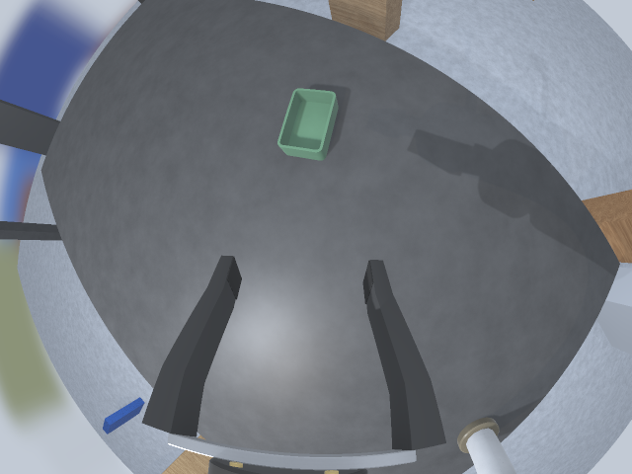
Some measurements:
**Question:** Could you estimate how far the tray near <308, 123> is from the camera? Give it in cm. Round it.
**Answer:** about 40 centimetres

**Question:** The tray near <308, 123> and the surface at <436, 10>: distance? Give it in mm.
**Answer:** about 1968 millimetres

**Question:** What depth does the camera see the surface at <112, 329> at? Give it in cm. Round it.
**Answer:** about 49 centimetres

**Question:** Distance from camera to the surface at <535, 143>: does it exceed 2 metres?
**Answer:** nope

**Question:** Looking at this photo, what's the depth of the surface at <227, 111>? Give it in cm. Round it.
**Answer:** about 43 centimetres

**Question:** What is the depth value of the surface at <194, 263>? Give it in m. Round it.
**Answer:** about 0.44 metres

